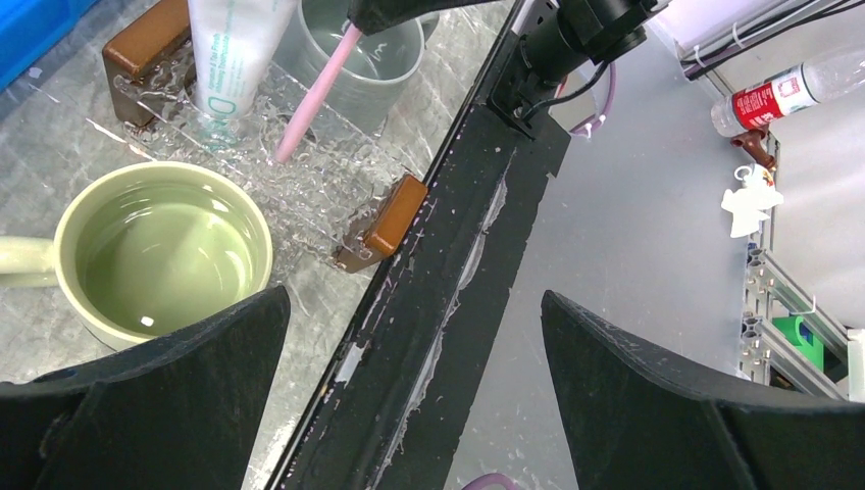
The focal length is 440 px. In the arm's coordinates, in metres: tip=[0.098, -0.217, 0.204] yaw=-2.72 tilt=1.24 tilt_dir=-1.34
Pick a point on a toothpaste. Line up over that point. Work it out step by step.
Toothpaste: at (239, 26)
Going straight down, the gripper lands at: (286, 342)
Error right in the picture ≈ -0.067 m
Error up in the picture ≈ 0.133 m
Picture right, in the arm's axes = (cos(yaw), sin(yaw)) = (cos(-2.72), sin(-2.72)) = (-0.912, -0.409)
Picture up, in the arm's axes = (-sin(yaw), cos(yaw)) = (0.409, -0.912)
Move = error right × picture right + error up × picture up = -0.067 × (-0.912, -0.409) + 0.133 × (0.409, -0.912) = (0.116, -0.094) m
Goal = tip + move = (0.098, -0.217) + (0.116, -0.094) = (0.214, -0.311) m
Distance to move = √(0.116² + (-0.094)²) = 0.149 m
Lined up to begin with (within 0.02 m)? 0.149 ≥ 0.02, so no
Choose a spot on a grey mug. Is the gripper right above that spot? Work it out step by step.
Grey mug: at (383, 63)
Going straight down, the gripper lands at: (286, 342)
Error right in the picture ≈ 0.045 m
Error up in the picture ≈ 0.230 m
Picture right, in the arm's axes = (cos(yaw), sin(yaw)) = (cos(-2.72), sin(-2.72)) = (-0.912, -0.409)
Picture up, in the arm's axes = (-sin(yaw), cos(yaw)) = (0.409, -0.912)
Move = error right × picture right + error up × picture up = 0.045 × (-0.912, -0.409) + 0.230 × (0.409, -0.912) = (0.053, -0.228) m
Goal = tip + move = (0.098, -0.217) + (0.053, -0.228) = (0.151, -0.445) m
Distance to move = √(0.053² + (-0.228)²) = 0.234 m
Lined up (within 0.02 m)? 0.234 ≥ 0.02, so no
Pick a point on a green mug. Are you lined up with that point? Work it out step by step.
Green mug: at (157, 254)
Going straight down, the gripper lands at: (286, 342)
Error right in the picture ≈ -0.088 m
Error up in the picture ≈ 0.049 m
Picture right, in the arm's axes = (cos(yaw), sin(yaw)) = (cos(-2.72), sin(-2.72)) = (-0.912, -0.409)
Picture up, in the arm's axes = (-sin(yaw), cos(yaw)) = (0.409, -0.912)
Move = error right × picture right + error up × picture up = -0.088 × (-0.912, -0.409) + 0.049 × (0.409, -0.912) = (0.100, -0.009) m
Goal = tip + move = (0.098, -0.217) + (0.100, -0.009) = (0.198, -0.226) m
Distance to move = √(0.100² + (-0.009)²) = 0.100 m
Lined up (within 0.02 m)? 0.100 ≥ 0.02, so no
